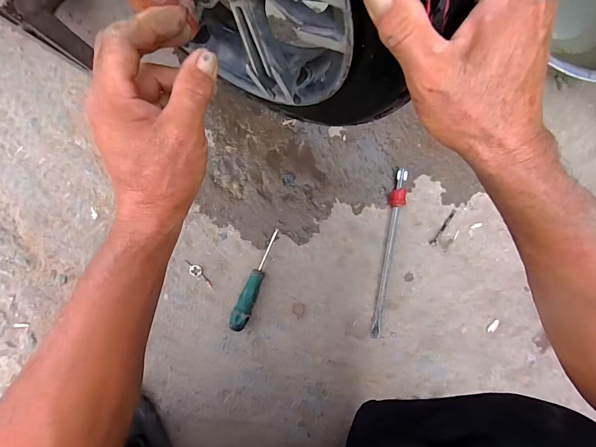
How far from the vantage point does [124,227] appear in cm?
22.7

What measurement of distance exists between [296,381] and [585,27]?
2.422 ft

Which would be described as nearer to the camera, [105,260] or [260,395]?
[105,260]

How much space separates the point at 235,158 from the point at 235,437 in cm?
44.3

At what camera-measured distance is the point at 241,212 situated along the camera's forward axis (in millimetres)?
540

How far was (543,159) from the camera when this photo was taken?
198 mm

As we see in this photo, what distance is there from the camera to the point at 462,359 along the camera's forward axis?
55.3 cm

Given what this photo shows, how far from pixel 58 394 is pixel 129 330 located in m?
0.051

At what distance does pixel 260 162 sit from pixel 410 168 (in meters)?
0.247

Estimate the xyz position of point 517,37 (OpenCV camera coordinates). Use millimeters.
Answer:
(113, -96, 173)

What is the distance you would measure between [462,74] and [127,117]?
0.196 meters

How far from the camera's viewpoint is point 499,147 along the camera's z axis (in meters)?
0.197

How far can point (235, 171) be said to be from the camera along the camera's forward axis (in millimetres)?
542

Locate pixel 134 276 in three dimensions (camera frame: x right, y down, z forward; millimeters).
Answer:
(-111, 36, 228)

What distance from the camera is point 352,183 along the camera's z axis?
1.792ft

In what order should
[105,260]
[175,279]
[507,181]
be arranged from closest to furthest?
1. [507,181]
2. [105,260]
3. [175,279]

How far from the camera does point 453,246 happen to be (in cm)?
55.7

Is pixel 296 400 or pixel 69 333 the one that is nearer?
pixel 69 333

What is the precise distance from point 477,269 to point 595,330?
343mm

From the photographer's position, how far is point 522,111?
0.190 m

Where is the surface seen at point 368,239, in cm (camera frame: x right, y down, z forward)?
(11.5, 2.6, 54.7)

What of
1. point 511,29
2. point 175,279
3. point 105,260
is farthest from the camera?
point 175,279

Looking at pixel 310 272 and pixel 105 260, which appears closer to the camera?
pixel 105 260
